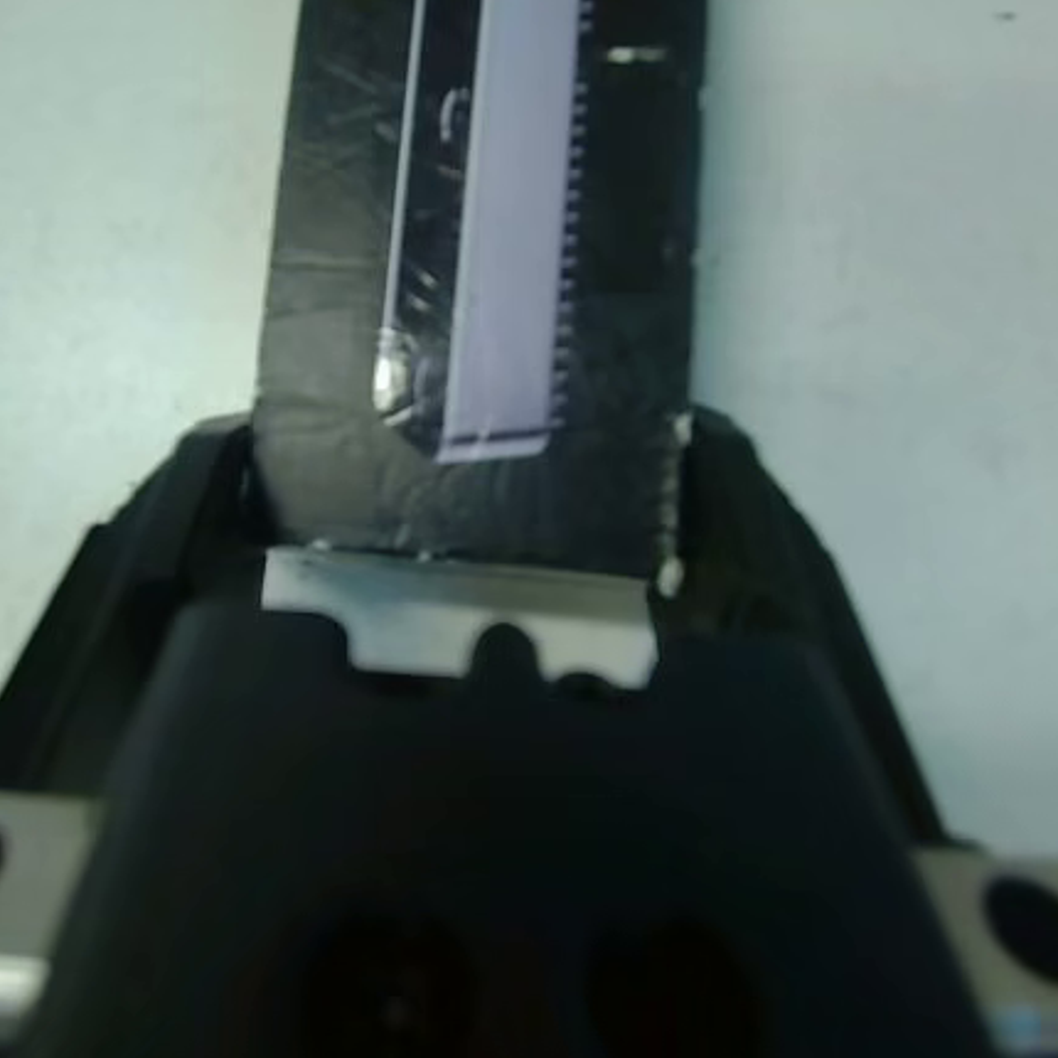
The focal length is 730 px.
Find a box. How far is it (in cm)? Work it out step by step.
Position in the image: (476, 343)
Opposite edges: (279, 199), (693, 238)
Apparent span = sqrt((693 - 279)^2 + (238 - 199)^2) = 416 px
Actual span ≈ 5.5 cm
Depth = focal length * actual span / apparent span = 730 * 5.5 / 416 = 9.7 cm
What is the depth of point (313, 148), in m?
0.100
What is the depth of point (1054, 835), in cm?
10.2
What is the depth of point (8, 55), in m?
0.125
